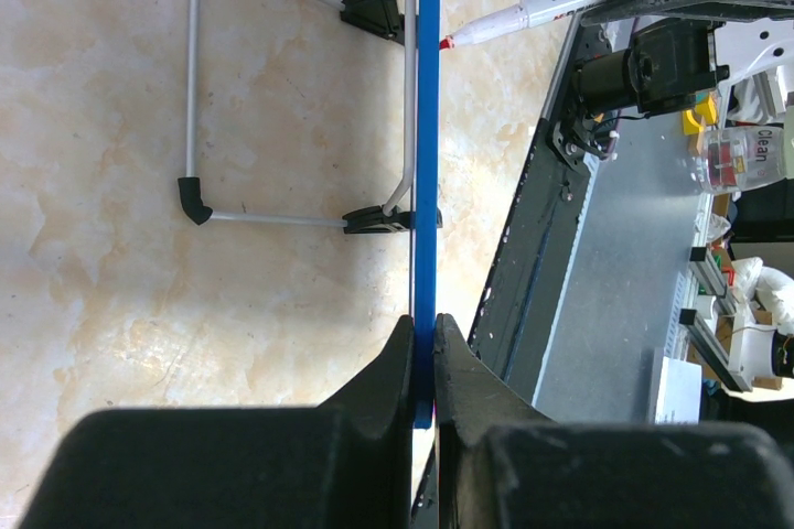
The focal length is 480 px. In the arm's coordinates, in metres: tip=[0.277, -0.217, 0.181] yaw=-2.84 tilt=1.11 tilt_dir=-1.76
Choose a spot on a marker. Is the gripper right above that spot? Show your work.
Marker: pixel (465, 35)
Where the gripper would land: (225, 306)
Gap right in the image: about 0.022 m
Gap up in the image: about 0.102 m
Image right, in the arm's axes = (cos(yaw), sin(yaw)) = (cos(-2.84), sin(-2.84)) = (-0.955, -0.297)
Image up, in the arm's axes = (-sin(yaw), cos(yaw)) = (0.297, -0.955)
Move = gap right * image right + gap up * image up = 0.022 * (-0.955, -0.297) + 0.102 * (0.297, -0.955) = (0.009, -0.104) m
Goal = tip + move = (0.277, -0.217) + (0.009, -0.104) = (0.286, -0.321) m
Length of the move = sqrt(0.009^2 + (-0.104)^2) = 0.104 m
Lined up (within 0.02 m)? 0.104 >= 0.02, so no
